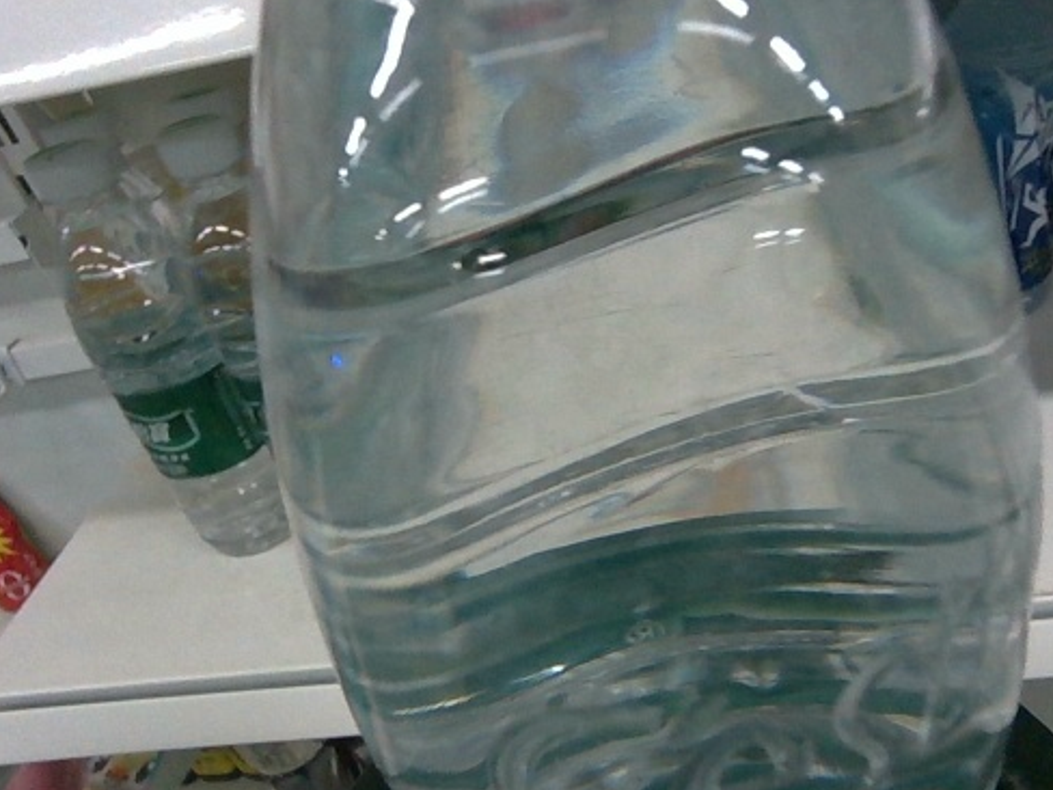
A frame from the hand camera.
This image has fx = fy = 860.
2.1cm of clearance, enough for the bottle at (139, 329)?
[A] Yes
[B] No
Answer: B
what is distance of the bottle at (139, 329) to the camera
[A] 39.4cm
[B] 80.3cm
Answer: A
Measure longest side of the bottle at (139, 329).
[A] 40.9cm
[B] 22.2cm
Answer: B
